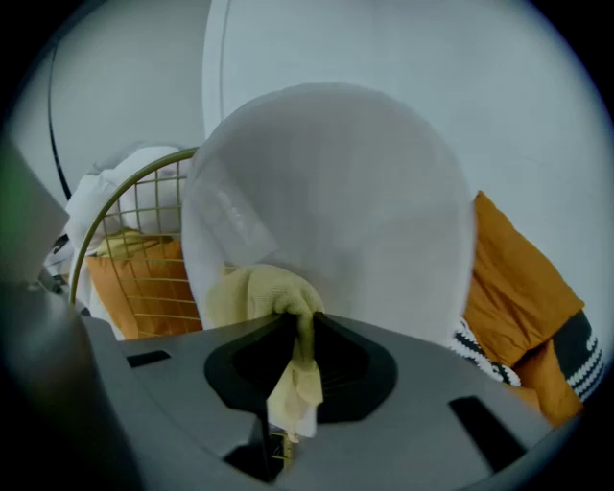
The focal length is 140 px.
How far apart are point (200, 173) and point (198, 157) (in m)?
0.020

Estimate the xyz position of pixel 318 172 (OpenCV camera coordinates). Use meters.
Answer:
(0.008, -0.050, 0.095)

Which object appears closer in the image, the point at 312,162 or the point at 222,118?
the point at 312,162

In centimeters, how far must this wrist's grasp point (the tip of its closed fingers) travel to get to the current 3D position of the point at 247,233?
7.8

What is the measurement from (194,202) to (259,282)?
0.116m

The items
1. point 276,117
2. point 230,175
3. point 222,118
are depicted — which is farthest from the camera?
point 222,118

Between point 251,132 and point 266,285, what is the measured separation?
0.401 ft

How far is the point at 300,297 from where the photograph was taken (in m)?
0.102

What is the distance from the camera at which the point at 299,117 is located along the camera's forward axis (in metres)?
0.087

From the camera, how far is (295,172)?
9.8 centimetres

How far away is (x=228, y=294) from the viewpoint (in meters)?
0.112

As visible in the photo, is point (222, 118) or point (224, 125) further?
point (222, 118)

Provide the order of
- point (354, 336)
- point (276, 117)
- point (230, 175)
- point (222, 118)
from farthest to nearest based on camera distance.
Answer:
point (222, 118) → point (230, 175) → point (276, 117) → point (354, 336)

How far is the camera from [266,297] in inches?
3.92

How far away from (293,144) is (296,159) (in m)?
0.012

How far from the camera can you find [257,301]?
0.326 feet

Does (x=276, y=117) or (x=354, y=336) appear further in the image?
(x=276, y=117)

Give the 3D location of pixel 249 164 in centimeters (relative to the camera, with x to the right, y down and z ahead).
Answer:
(-4.7, -6.4, 10.5)

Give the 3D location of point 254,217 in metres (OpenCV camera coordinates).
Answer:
(-0.044, -0.022, 0.115)

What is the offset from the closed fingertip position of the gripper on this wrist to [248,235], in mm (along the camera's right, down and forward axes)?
(-44, -60, 14)

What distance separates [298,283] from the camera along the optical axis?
10.7 centimetres

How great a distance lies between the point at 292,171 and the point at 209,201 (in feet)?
0.293

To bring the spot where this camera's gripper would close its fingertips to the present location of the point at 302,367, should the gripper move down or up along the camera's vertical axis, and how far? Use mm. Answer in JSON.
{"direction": "down", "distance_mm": 49}

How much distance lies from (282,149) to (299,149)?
1.3 cm

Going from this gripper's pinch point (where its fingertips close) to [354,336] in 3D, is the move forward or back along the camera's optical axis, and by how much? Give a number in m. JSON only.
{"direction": "back", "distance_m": 0.040}

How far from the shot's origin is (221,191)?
117mm

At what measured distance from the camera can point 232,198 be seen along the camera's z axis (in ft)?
0.382
